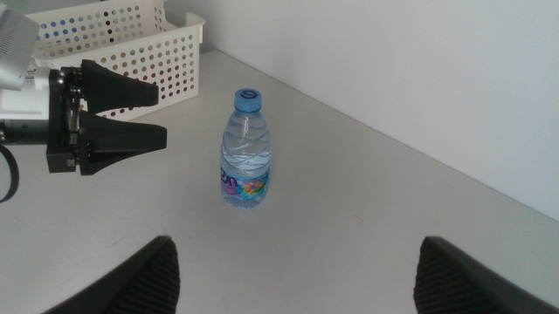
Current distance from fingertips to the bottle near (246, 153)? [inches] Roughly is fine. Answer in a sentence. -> The distance from the fingertips to the bottle near (246, 153) is 14 in.
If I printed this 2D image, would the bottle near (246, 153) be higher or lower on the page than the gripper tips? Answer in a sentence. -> In the 2D image, the bottle near (246, 153) appears higher than the gripper tips.
